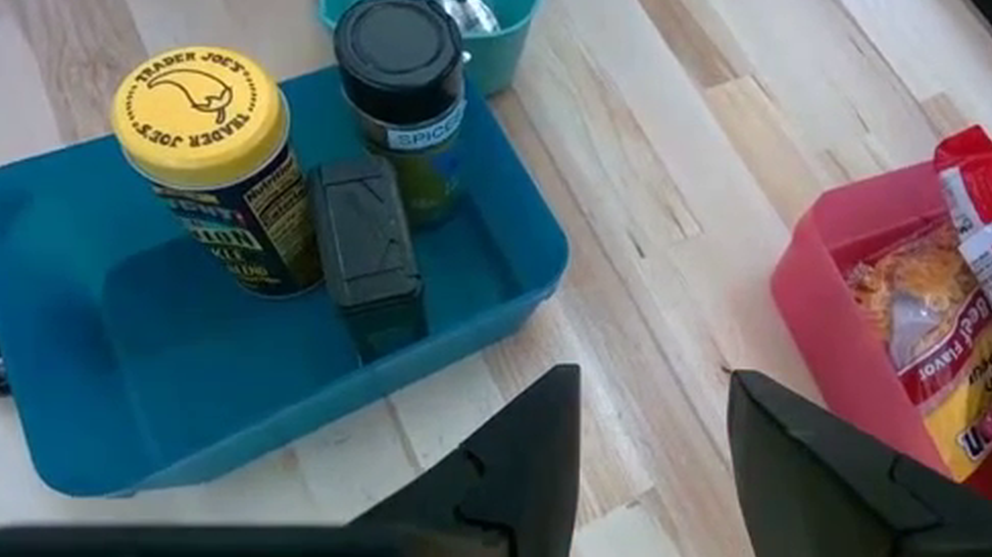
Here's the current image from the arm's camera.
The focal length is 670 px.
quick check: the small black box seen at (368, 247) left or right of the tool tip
left
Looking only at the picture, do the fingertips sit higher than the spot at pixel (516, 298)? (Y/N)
N
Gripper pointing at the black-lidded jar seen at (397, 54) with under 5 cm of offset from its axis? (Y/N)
N
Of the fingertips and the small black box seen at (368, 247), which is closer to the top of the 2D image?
the small black box seen at (368, 247)
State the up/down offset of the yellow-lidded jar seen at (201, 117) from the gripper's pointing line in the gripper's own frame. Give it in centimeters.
3.2 cm up
